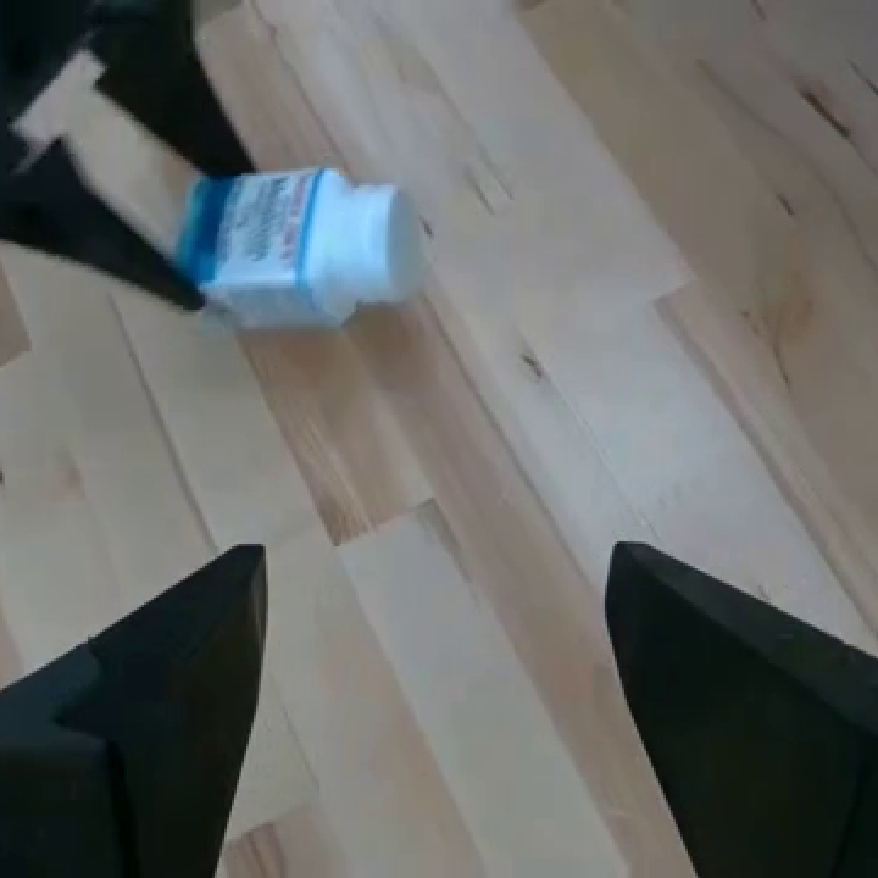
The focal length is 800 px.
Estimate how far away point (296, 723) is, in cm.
30.0
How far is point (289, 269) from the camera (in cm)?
26.0
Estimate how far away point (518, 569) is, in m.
0.298
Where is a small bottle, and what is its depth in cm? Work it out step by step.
Location: (301, 242)
Opposite edges: (296, 172), (304, 326)
Span in the image = √((304 - 296)² + (326 - 172)²) = 154 px
Real span ≈ 5.2 cm
Distance from the camera = focal length × real span / span in the image = 800 × 5.2 / 154 = 27.0 cm
